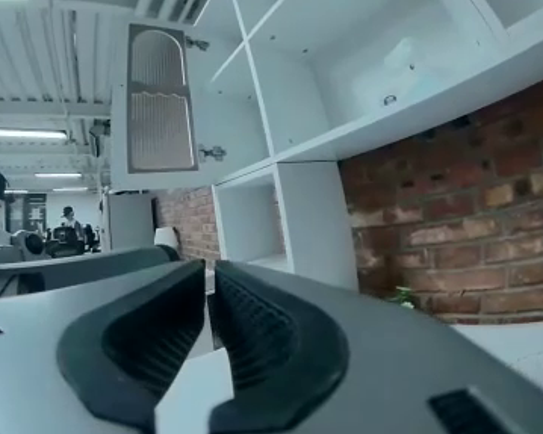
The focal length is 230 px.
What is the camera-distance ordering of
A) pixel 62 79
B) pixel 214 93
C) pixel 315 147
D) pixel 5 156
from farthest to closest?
pixel 5 156 > pixel 62 79 > pixel 214 93 > pixel 315 147

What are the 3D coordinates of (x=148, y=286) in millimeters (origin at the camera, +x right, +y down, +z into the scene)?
(-46, 30, 84)

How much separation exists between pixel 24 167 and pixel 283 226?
3.910 m

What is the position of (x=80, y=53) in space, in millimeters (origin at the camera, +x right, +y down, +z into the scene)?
(-1770, -1473, 1295)

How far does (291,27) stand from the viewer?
1.447 ft

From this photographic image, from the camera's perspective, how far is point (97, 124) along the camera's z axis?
7.642ft

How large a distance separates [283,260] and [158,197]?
2.035 metres

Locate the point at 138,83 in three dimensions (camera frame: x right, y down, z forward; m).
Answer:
(-0.397, -0.394, 0.533)

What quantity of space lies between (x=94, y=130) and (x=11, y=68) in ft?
4.351

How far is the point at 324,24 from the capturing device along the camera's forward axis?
45.0 centimetres

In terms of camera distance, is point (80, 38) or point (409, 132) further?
point (80, 38)

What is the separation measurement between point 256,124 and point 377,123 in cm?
56.0

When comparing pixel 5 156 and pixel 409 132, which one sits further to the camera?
pixel 5 156

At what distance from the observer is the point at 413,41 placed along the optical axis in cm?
28.7

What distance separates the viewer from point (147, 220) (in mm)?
2310

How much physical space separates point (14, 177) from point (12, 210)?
1.765ft

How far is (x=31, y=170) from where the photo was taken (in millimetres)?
2153

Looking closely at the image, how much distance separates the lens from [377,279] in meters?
0.678

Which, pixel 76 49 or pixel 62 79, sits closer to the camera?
pixel 76 49

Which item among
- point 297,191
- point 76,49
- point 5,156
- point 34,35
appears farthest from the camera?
point 5,156

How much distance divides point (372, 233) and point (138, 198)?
2.355 meters

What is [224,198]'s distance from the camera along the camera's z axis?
0.692 meters

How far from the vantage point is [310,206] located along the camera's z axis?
52.8 cm
